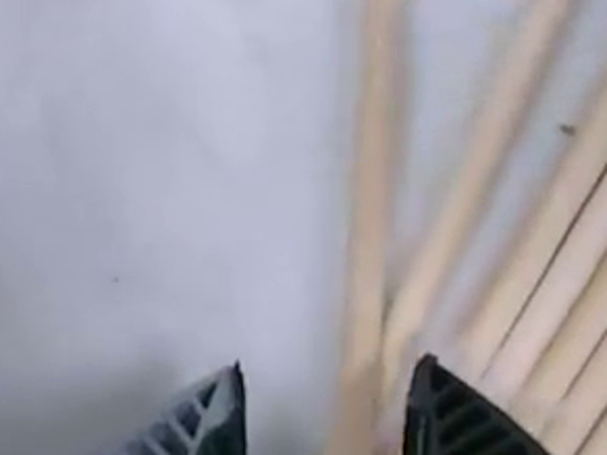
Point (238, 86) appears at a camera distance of 12.6 centimeters.
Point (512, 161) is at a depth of 12.9 centimeters.
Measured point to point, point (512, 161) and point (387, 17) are 2.6 centimeters apart.
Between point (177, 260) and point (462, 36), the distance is 5.0 centimeters.
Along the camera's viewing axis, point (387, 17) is 12.2 centimeters out.
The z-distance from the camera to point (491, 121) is 12.6 centimeters.
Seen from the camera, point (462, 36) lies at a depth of 12.2 centimeters.
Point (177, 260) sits 13.6 centimeters from the camera.
